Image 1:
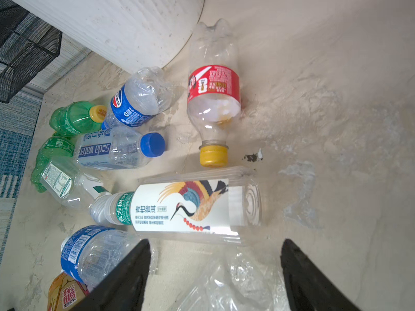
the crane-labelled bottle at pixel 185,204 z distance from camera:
15.2cm.
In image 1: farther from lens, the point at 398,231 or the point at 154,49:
The point at 154,49.
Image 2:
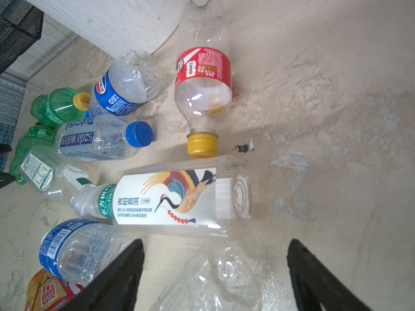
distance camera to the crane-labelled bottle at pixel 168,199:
14.2cm.
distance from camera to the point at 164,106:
26.4cm.
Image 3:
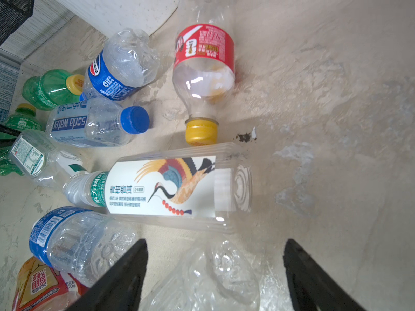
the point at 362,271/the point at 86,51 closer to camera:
The point at 362,271.
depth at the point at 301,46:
16.5cm.
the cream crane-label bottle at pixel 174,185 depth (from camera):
12.7cm.
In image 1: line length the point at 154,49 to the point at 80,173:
22.5cm.
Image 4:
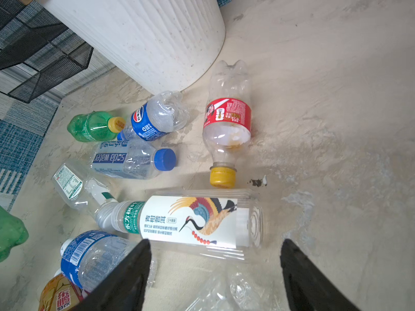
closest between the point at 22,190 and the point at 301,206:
The point at 301,206.
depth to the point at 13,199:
61.6cm.
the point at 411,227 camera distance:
13.7cm.
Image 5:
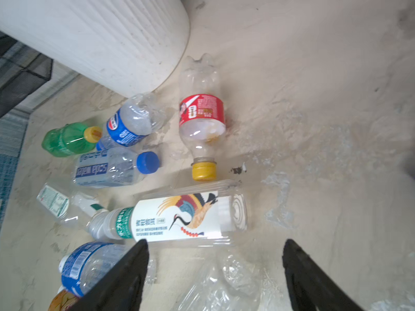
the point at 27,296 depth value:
39.5cm.
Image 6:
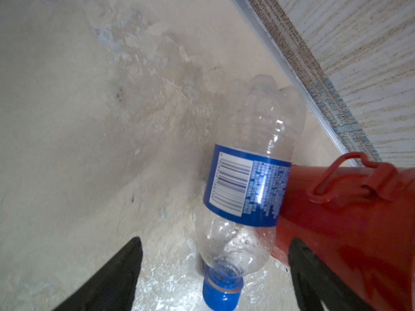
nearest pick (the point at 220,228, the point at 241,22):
The point at 220,228.
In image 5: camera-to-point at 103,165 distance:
28.2cm.
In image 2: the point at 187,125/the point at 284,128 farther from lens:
The point at 187,125.
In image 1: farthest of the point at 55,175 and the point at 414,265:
The point at 55,175.
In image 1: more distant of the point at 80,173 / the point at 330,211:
The point at 80,173.
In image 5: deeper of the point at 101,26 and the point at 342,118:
The point at 101,26.
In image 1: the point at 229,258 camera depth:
18.6cm.
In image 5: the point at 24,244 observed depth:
45.7cm.
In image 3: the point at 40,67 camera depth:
52.2cm.
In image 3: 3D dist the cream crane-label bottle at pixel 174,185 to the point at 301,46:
16.9cm.
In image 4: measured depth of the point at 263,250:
18.6cm.
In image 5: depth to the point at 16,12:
20.3cm.
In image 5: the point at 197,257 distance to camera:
22.8cm.
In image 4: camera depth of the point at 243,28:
33.2cm.
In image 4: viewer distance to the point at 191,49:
29.4cm.
